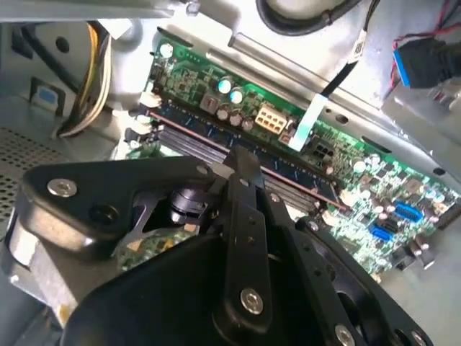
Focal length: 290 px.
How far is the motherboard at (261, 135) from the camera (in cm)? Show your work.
Actual span ≈ 24.0 cm
Edges: (153, 66), (427, 242)
Apparent span = √((427 − 153)² + (242 − 66)²) = 326 px
Depth = focal length × actual span ÷ apparent span = 290 × 24.0 ÷ 326 = 21.3 cm
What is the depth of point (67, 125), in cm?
20.0
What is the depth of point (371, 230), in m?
0.22
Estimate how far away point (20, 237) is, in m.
0.07
